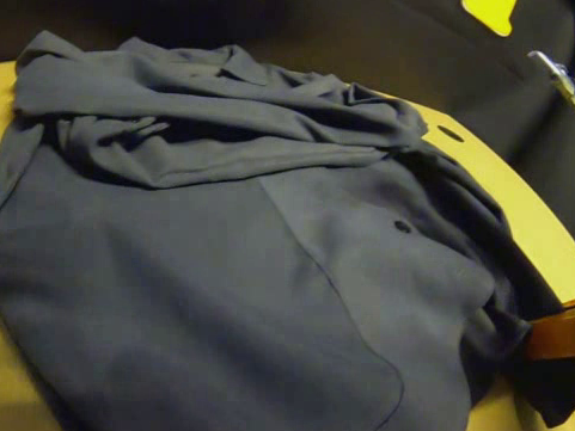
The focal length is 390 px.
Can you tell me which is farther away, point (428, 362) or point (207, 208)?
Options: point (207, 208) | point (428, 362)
point (207, 208)

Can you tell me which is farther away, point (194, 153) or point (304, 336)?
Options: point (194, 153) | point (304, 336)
point (194, 153)

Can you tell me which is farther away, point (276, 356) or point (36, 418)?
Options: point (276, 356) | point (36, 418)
point (276, 356)

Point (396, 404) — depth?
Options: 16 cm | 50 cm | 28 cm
16 cm

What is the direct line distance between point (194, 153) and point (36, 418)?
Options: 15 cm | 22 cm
22 cm

